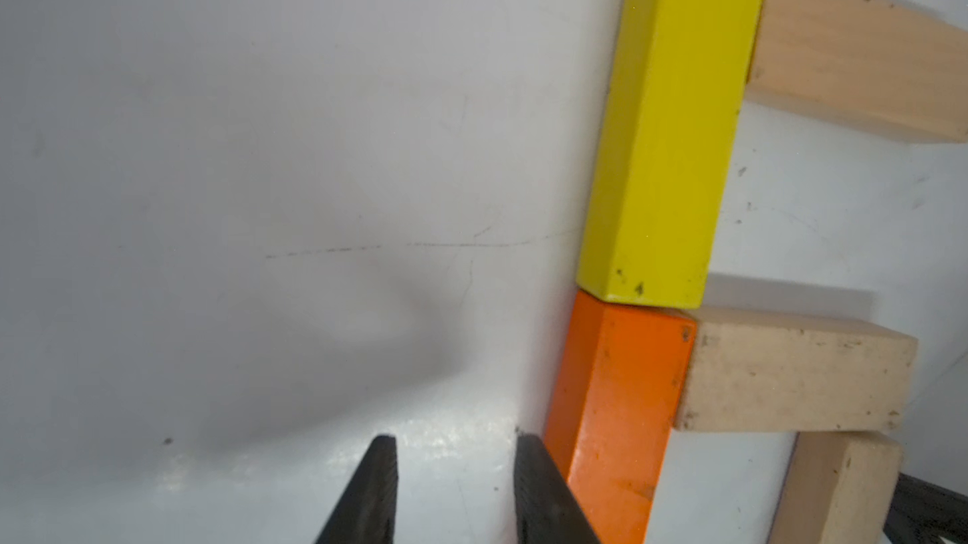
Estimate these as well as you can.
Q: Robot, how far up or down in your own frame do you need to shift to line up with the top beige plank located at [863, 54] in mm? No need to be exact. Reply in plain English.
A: Seen from the wrist camera, the top beige plank located at [863, 54] sits off the gripper axis vertically, at 69 mm up.
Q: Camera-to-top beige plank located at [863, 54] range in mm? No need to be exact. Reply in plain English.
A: Looking through the camera, the top beige plank located at [863, 54] is about 118 mm away.
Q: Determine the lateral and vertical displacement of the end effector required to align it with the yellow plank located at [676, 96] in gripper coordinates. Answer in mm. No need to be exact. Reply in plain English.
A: To line the gripper up with the yellow plank located at [676, 96] in its own frame, it should move 50 mm to the right and 63 mm up.
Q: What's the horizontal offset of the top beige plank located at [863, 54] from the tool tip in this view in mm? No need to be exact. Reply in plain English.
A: The arm's lateral step to align the jaws with the top beige plank located at [863, 54] is 107 mm to the right.
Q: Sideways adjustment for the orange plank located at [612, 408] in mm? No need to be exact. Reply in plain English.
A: Centering the tool tip on the orange plank located at [612, 408] calls for a sideways translation of 38 mm to the right.
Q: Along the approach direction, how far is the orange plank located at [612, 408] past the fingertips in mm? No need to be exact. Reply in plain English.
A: Looking down the gripper's axis, the fingertips are behind the orange plank located at [612, 408] by 16 mm.
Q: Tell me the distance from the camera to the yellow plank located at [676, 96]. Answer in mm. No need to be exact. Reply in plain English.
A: Along the camera's viewing axis, the yellow plank located at [676, 96] is 103 mm out.
